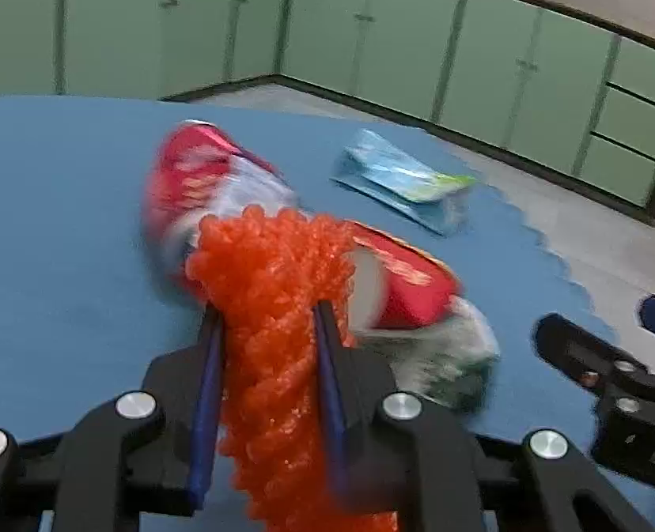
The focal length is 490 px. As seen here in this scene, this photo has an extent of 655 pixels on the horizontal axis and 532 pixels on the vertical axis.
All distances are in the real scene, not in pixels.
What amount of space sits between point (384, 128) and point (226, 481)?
471 mm

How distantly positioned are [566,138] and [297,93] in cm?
141.1

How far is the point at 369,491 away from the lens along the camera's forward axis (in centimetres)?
6.8

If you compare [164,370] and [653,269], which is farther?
[653,269]

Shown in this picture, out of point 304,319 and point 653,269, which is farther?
point 653,269

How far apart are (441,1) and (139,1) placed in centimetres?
134.5

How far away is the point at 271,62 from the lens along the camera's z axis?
2.47m

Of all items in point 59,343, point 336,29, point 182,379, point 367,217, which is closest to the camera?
point 182,379

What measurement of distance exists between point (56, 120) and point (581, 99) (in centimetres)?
208.9

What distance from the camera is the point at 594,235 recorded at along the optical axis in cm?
170.4

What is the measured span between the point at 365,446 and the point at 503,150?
2.29m

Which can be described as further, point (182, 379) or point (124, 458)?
point (182, 379)

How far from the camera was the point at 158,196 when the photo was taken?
0.31 meters

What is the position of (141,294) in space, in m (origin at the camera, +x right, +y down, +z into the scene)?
(-0.103, 0.018, 0.256)

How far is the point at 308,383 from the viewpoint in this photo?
9.6 cm

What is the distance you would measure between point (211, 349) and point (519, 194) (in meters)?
1.97

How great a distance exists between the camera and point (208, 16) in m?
1.90

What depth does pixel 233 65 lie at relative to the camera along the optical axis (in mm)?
2201

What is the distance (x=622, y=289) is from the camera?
1.41 m

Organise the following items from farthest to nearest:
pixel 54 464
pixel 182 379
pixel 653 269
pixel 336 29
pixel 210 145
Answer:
pixel 336 29
pixel 653 269
pixel 210 145
pixel 182 379
pixel 54 464

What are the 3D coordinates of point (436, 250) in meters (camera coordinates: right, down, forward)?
(0.082, -0.011, 0.359)

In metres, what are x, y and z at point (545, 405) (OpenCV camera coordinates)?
(0.121, 0.079, 0.242)

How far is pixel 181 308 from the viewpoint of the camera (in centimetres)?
25.4
